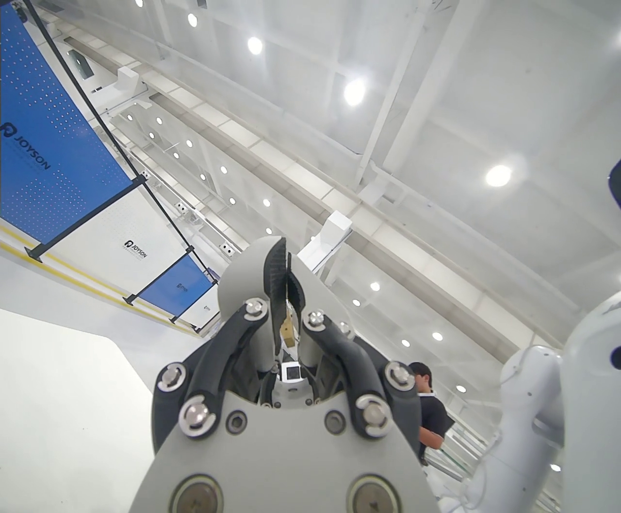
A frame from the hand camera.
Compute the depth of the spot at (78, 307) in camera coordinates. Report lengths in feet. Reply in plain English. 6.1 ft from the camera.
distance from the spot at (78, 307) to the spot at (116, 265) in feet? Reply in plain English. They're about 2.8 ft apart.
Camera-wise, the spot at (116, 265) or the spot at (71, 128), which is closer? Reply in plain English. The spot at (71, 128).
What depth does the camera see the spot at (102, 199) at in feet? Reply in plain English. Its depth is about 6.7 ft.
